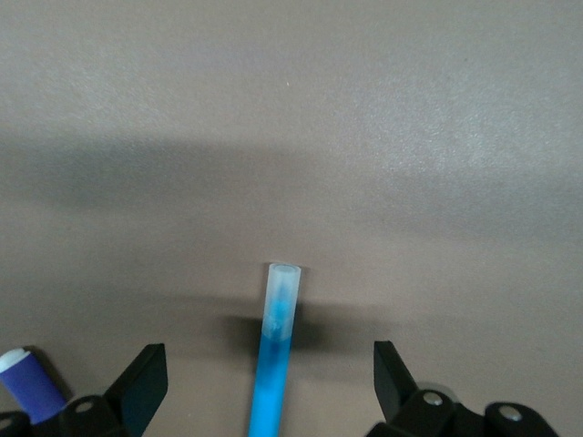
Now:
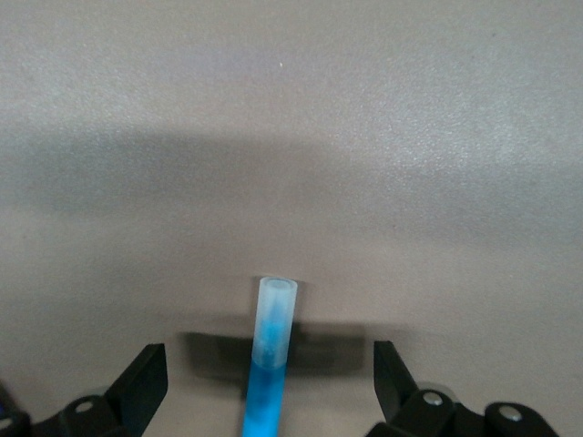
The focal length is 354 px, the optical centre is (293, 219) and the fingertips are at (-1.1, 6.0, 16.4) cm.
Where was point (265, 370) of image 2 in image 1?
[273, 342]
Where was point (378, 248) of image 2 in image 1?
[369, 239]
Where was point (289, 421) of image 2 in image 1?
[293, 389]
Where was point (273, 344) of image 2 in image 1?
[280, 320]
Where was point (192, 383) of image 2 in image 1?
[209, 353]
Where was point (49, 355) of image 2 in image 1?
[87, 330]
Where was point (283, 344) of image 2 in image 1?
[289, 320]
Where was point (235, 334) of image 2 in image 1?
[247, 312]
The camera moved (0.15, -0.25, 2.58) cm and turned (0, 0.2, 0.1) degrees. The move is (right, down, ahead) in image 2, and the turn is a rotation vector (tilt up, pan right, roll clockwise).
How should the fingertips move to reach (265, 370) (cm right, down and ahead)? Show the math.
Same point in image 1: (273, 342)
Lens distortion: small
With the camera's turn undone = (273, 342) rotated by (0, -0.2, -0.1) degrees = (272, 342)
Shift in y = 342 − 370 = -28 px
Pixels from centre = 342 − 219 = 123 px
Depth = (focal length × move down − pixels from centre × move ahead) / shift = (354 × (-0.25) − 123 × 2.58) / (-28) = (-88.5 − 317.34) / (-28) = -405.84 / (-28) = 14.5 cm
Right of the camera = (x − centre x) × depth / focal length = (265 − 293) × 14.5 / 354 = -1.1 cm
Down from the camera = (y − centre y) × depth / focal length = (370 − 219) × 14.5 / 354 = 6.2 cm
From the fingertips = (right, down, depth) − fingertips = (-1.1, 6.2, 14.5) − (-1.1, 6.0, 16.4) = (0.0, 0.2, -1.9) cm
Between the fingers? yes
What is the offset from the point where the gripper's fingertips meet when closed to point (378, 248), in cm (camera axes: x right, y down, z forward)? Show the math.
Same point in image 1: (369, 239)
Lens distortion: small
With the camera's turn undone = (369, 239) rotated by (0, -0.2, -0.1) degrees = (368, 239)
Shift in x = 368 − 378 = -10 px
Pixels from centre = 368 − 293 = 75 px
Depth = (focal length × move right − pixels from centre × move ahead) / shift = (354 × 0.15 − 75 × 2.58) / (-10) = (53.1 − 193.5) / (-10) = -140.4 / (-10) = 14.0 cm
Right of the camera = (x − centre x) × depth / focal length = (378 − 293) × 14.0 / 354 = 3.4 cm
Down from the camera = (y − centre y) × depth / focal length = (248 − 219) × 14.0 / 354 = 1.1 cm
From the fingertips = (right, down, depth) − fingertips = (3.4, 1.1, 14.0) − (-1.1, 6.0, 16.4) = (4.5, -4.9, -2.4) cm
Between the fingers? no
